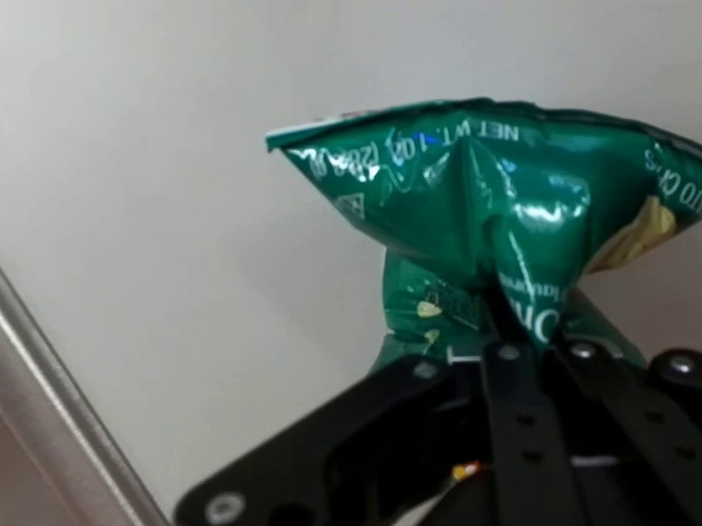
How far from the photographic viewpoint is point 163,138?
21.1 cm

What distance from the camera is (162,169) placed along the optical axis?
0.214 metres

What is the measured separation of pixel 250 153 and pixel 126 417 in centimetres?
11.5

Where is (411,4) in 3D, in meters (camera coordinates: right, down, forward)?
(0.020, -0.084, 0.193)

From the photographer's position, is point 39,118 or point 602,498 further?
point 39,118

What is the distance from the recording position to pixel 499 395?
103mm

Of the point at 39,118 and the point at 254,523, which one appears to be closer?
the point at 254,523

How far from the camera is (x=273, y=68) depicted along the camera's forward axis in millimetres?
201

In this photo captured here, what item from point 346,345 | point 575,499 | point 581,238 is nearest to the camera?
point 575,499

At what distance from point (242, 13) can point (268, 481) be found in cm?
15.7

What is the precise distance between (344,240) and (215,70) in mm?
71

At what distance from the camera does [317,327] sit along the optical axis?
22.7 cm

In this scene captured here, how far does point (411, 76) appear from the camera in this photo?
0.199 metres

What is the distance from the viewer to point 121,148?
21.3 cm

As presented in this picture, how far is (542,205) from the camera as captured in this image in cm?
12.3

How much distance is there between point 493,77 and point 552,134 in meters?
0.077

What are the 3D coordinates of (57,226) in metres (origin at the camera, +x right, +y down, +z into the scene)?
(-0.103, -0.013, 0.222)

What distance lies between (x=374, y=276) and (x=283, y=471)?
13.2 cm

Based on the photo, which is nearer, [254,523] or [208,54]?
[254,523]

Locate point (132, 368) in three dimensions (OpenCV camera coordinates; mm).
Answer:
(-82, 40, 236)

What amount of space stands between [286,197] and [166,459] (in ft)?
0.388

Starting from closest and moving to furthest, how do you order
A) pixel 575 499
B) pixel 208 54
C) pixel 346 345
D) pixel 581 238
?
pixel 575 499, pixel 581 238, pixel 208 54, pixel 346 345

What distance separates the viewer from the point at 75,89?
208 mm
